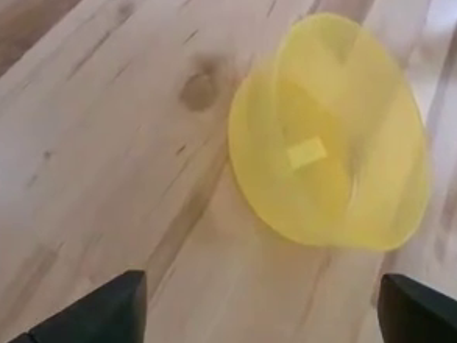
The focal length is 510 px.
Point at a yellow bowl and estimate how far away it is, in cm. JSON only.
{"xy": [328, 142], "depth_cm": 29.6}
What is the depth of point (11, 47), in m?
0.19
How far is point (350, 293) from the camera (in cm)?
28.6
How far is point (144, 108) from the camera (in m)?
0.22
